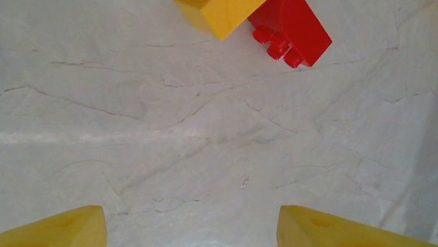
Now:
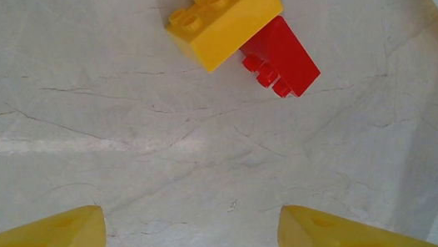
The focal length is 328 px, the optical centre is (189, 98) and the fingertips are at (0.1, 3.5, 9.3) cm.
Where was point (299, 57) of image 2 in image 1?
[310, 25]
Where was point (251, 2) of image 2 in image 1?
out of view
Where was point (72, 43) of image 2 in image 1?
[81, 15]
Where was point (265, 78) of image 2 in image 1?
[276, 49]
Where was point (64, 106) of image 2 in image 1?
[75, 80]
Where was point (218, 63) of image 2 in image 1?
[230, 30]
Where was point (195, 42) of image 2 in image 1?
[205, 8]
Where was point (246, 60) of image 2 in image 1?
[256, 32]
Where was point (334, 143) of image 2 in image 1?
[345, 119]
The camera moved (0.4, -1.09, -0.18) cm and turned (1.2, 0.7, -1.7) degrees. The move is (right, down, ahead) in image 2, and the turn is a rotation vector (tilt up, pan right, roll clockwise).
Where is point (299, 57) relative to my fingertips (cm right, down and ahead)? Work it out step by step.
Match in image 1: (310, 25)
Lens distortion: small
Without the rotation = (310, 25) rotated by (-1.2, -0.7, 1.7) degrees = (307, 36)
Disparity in y = 36 − 57 = -21 px
Pixels from centre = 36 − 98 = -62 px
Depth = (focal length × move down − pixels from centre × move ahead) / disparity = (328 × (-1.09) − (-62) × (-0.18)) / (-21) = (-357.52 − 11.16) / (-21) = -368.68 / (-21) = 17.6 cm
Right of the camera = (x − centre x) × depth / focal length = (299 − 189) × 17.6 / 328 = 5.9 cm
Down from the camera = (y − centre y) × depth / focal length = (57 − 98) × 17.6 / 328 = -2.2 cm
Offset = (right, down, depth) − fingertips = (5.9, -2.2, 17.6) − (0.1, 3.5, 9.3) = (5.8, -5.7, 8.3) cm
Between the fingers? no
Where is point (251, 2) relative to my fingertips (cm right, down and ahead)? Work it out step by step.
Match in image 1: out of view, so can't triangulate
Estimated depth ≈ 14.8 cm
Right of the camera = (x − centre x) × depth / focal length = (251 − 189) × 14.8 / 328 = 2.8 cm
Down from the camera = (y − centre y) × depth / focal length = (2 − 98) × 14.8 / 328 = -4.3 cm
Offset = (right, down, depth) − fingertips = (2.8, -4.3, 14.8) − (0.1, 3.5, 9.3) = (2.7, -7.8, 5.5) cm
Between the fingers? no
